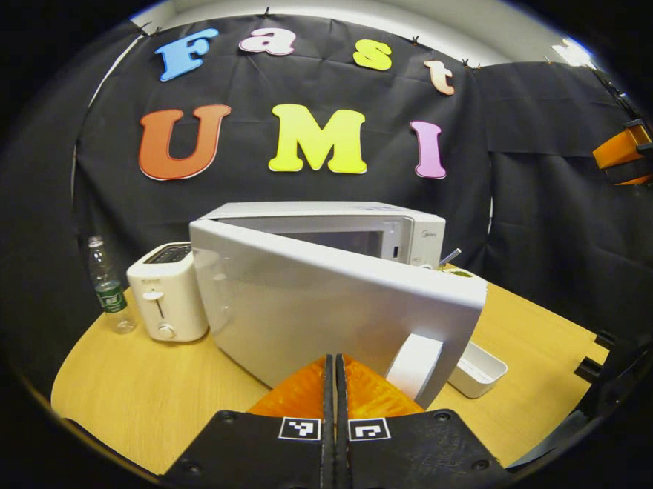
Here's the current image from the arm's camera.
Estimate the extra distance from the camera to the white toaster at column 168, row 302 compared with the white handle at column 415, row 365. Use cm. Return JSON.
=> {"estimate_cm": 19.8}
Checking: how far is pixel column 158, row 304 from my camera right now? Use cm. Return JSON.
=> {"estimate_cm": 29.3}
What's the length of the vector from the white handle at column 415, row 365 to the white toaster at column 168, row 302? Use cm. Return JSON.
=> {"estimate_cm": 35.6}
